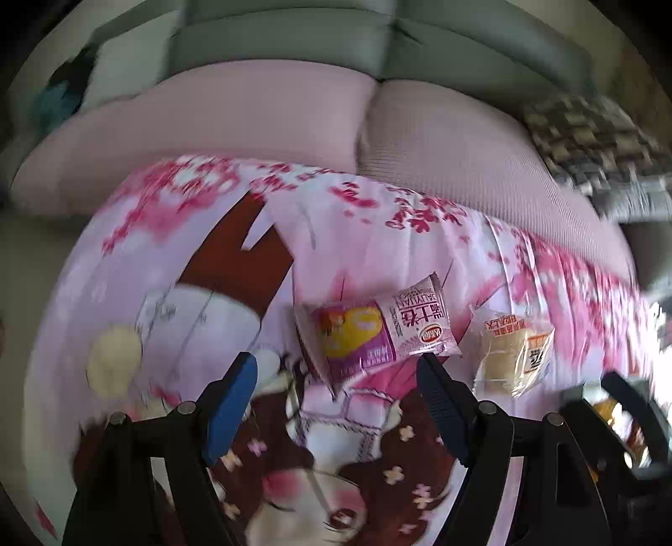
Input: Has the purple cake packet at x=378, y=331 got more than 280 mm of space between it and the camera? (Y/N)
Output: N
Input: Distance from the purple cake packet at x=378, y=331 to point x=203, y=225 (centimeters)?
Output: ~17.2 cm
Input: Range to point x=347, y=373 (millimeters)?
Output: ~141 mm
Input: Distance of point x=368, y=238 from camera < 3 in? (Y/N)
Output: N
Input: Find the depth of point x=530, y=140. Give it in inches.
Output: ~15.3 in
